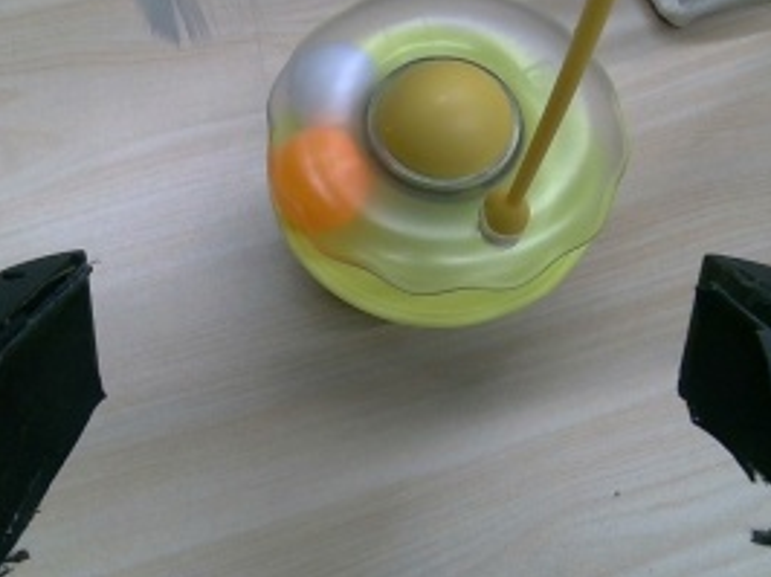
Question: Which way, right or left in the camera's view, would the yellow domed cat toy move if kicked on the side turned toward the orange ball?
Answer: right

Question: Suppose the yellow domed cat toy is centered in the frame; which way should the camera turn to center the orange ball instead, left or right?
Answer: left

